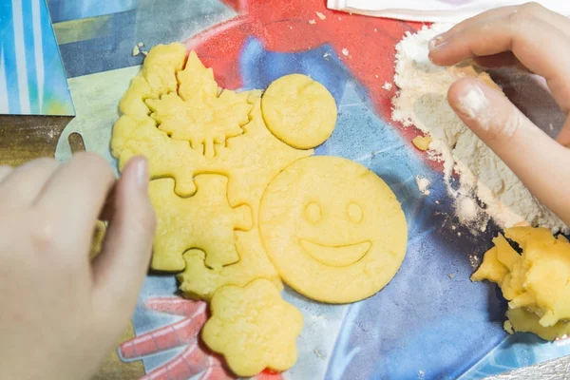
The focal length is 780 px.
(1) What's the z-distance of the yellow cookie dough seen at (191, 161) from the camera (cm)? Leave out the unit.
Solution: 35.3
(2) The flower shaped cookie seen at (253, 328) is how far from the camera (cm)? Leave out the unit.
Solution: 33.8
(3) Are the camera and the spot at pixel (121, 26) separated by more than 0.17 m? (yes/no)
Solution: Yes
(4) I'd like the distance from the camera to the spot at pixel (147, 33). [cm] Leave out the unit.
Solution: 38.1
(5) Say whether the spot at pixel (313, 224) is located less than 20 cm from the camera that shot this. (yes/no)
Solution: No
